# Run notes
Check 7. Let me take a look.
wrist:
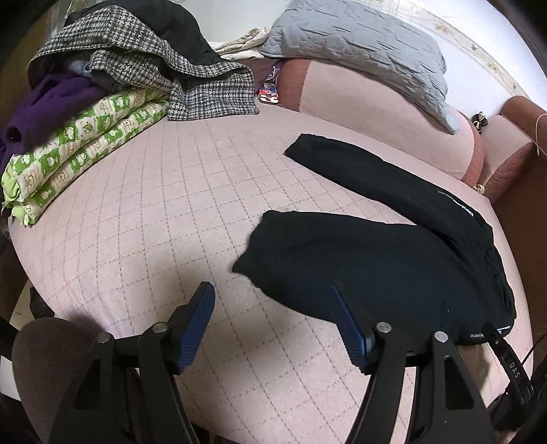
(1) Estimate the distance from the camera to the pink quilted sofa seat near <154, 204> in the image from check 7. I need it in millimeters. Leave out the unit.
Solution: 258
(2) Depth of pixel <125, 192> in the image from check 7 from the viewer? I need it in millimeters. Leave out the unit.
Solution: 266
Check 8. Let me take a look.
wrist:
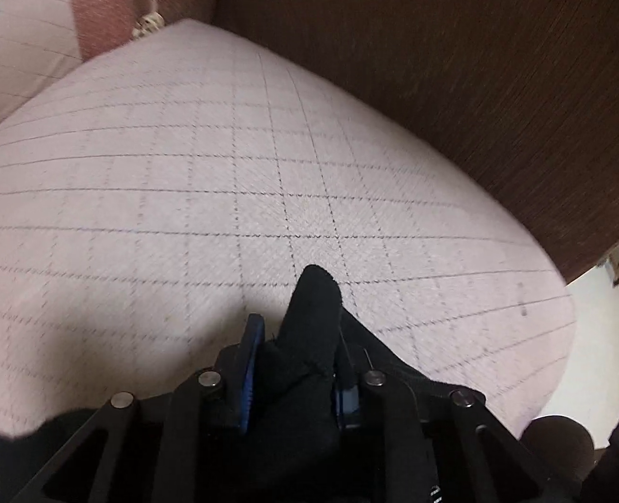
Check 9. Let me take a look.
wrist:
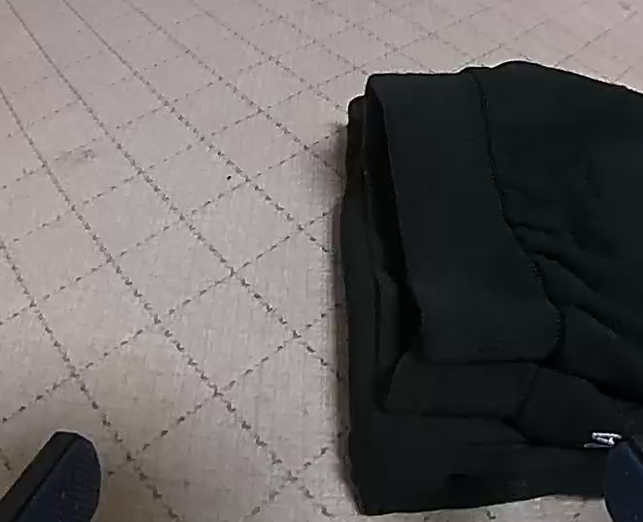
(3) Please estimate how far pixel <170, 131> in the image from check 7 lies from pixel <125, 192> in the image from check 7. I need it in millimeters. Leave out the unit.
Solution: 215
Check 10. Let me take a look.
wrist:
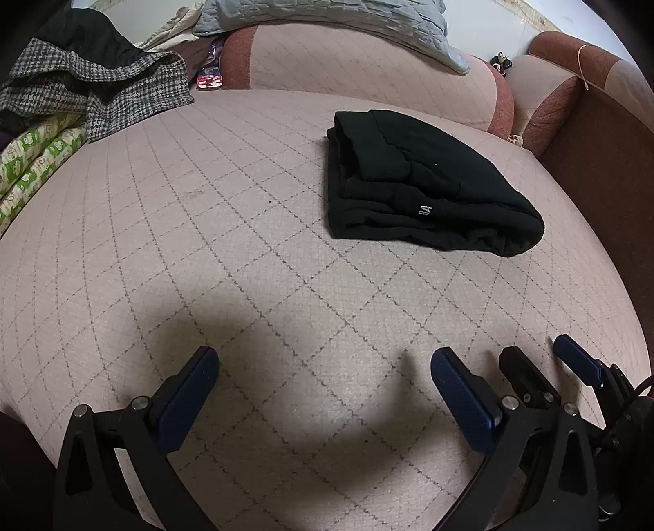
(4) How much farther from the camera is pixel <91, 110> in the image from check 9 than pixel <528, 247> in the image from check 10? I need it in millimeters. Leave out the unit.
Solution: 90
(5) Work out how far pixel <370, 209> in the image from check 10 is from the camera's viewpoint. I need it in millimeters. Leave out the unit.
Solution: 176
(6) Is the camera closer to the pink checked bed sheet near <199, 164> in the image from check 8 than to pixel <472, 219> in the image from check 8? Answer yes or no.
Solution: yes
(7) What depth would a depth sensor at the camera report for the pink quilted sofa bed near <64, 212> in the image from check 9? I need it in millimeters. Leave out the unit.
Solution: 232
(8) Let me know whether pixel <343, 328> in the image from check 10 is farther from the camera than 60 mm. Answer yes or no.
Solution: yes
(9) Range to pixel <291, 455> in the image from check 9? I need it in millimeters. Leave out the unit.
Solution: 170
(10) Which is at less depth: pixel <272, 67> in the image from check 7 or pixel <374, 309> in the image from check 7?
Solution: pixel <374, 309> in the image from check 7
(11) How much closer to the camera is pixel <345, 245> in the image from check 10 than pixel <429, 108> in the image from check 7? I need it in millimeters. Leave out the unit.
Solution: 246
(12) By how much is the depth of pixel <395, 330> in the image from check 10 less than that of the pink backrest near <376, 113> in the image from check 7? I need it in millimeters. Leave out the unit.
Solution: 372
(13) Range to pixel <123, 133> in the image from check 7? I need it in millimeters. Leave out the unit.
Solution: 344
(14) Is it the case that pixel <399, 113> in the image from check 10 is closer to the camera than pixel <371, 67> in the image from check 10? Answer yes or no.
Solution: yes
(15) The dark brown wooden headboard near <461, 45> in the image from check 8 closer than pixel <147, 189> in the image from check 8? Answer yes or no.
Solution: no
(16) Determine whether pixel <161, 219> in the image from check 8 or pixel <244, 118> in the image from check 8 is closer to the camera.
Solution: pixel <161, 219> in the image from check 8
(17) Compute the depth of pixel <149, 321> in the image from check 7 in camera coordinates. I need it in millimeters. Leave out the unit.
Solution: 165
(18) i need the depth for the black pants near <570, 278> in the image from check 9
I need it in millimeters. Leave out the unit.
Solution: 165
